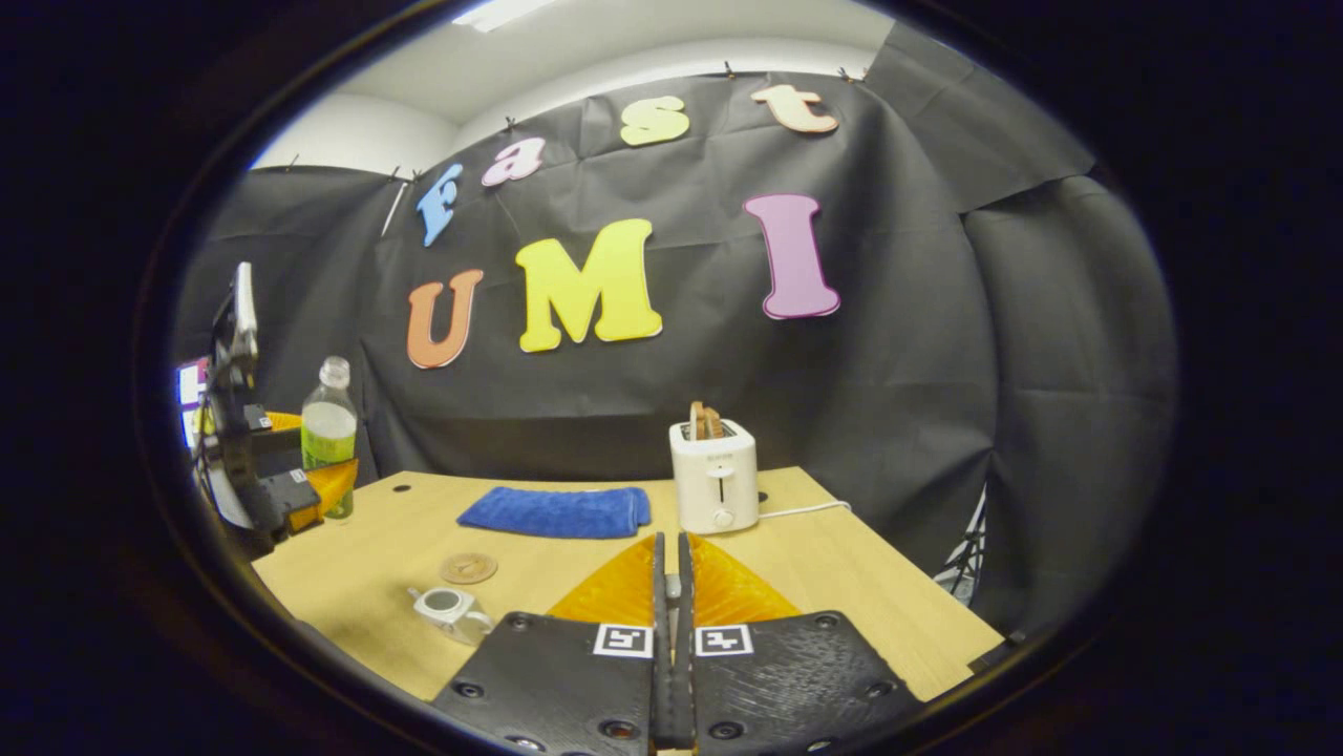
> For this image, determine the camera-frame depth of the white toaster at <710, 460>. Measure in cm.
43.9 cm.
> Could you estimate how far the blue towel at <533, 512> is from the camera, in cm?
58.0 cm.
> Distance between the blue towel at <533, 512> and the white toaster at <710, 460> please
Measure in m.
0.361 m.
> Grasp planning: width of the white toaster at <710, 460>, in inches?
4.4 in.
